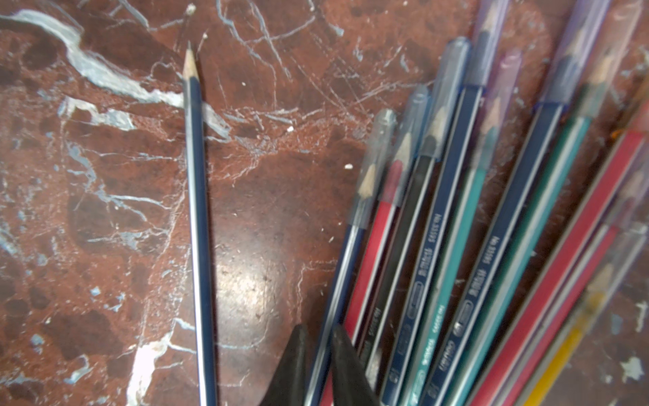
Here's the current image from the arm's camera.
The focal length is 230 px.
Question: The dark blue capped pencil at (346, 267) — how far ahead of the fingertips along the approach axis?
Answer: 1.4 centimeters

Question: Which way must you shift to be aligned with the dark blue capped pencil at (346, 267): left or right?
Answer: right

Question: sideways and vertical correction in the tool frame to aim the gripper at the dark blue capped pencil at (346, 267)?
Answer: right 1.2 centimeters, up 2.2 centimeters

